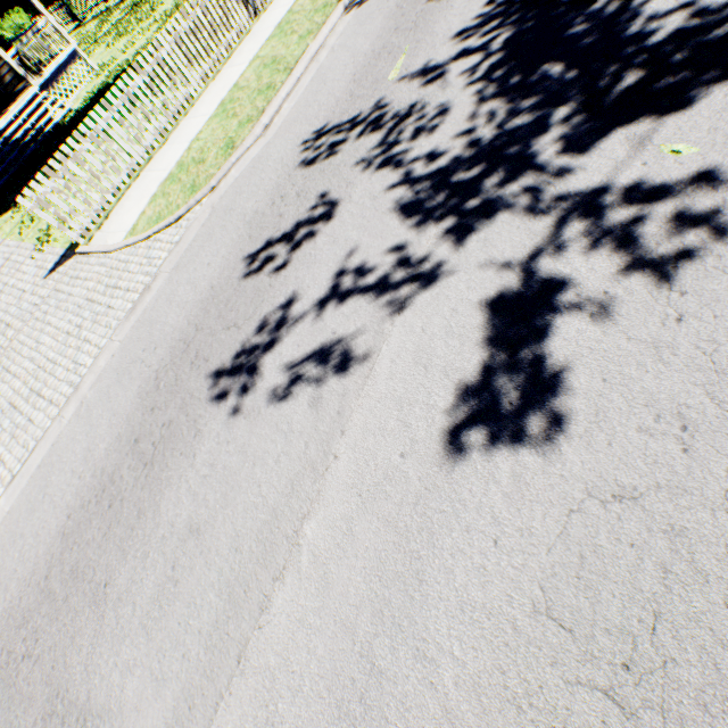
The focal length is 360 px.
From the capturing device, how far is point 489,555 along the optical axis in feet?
8.41

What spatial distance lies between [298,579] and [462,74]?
654 centimetres

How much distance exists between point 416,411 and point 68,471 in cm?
476

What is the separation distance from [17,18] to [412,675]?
1832 inches

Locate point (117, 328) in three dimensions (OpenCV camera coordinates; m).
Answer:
(-3.97, -0.58, 5.87)

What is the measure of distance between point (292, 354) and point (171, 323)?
241 centimetres

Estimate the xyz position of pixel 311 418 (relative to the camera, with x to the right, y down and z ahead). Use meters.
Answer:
(-0.53, 0.54, 3.66)

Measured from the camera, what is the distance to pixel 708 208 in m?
3.00

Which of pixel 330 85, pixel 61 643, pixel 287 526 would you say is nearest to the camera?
pixel 287 526

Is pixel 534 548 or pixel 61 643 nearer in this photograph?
pixel 534 548

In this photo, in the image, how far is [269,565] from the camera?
10.4 ft

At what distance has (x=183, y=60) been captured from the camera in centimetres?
873

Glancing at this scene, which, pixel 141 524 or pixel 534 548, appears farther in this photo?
pixel 141 524

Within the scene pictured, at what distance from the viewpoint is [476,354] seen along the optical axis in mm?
3250

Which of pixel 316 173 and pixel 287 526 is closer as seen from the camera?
pixel 287 526

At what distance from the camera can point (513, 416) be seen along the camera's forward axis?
9.50 ft

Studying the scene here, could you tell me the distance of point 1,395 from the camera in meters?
6.46

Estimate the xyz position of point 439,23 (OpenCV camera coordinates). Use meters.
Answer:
(1.25, -5.63, 6.02)

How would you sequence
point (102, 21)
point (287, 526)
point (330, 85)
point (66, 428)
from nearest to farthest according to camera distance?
point (287, 526) < point (66, 428) < point (330, 85) < point (102, 21)

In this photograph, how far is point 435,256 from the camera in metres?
3.91

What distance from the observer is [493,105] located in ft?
15.1

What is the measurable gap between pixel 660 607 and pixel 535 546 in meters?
0.69

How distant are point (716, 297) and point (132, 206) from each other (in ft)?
30.9
